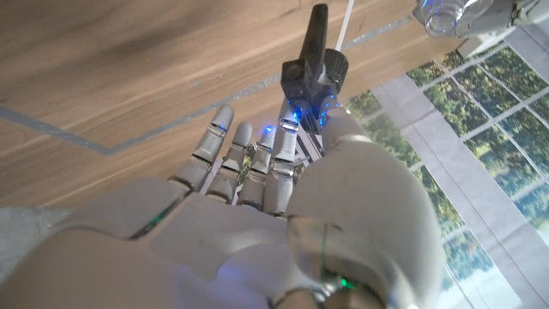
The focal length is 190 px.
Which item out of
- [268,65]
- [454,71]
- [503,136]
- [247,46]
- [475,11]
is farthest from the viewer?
[454,71]

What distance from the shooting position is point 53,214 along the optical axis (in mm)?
443

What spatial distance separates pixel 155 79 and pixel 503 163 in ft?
3.02

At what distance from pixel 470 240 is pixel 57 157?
3.127 feet

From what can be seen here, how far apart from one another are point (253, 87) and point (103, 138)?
0.906 ft

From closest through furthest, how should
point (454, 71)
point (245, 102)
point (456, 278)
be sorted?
point (245, 102), point (456, 278), point (454, 71)

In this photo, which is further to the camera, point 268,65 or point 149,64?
point 268,65

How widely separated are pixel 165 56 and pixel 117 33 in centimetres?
5.2

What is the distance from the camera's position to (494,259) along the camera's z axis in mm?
522

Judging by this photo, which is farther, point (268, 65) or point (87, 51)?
point (268, 65)

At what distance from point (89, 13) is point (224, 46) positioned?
142 mm

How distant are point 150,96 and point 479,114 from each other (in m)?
0.92

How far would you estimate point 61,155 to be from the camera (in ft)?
1.05

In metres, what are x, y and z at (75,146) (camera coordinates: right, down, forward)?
(-0.335, -0.023, 0.317)

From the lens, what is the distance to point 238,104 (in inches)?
16.21

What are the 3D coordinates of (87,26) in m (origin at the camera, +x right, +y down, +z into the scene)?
(-0.192, -0.126, 0.194)

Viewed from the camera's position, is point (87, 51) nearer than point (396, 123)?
Yes

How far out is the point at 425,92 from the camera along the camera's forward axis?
2.174 feet

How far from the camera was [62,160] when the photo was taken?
0.33 m

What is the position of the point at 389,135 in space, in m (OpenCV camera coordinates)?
(0.365, -0.078, 0.625)

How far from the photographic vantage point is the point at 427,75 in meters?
0.68

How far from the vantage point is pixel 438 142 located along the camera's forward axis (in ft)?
2.00

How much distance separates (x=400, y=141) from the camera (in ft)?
2.03
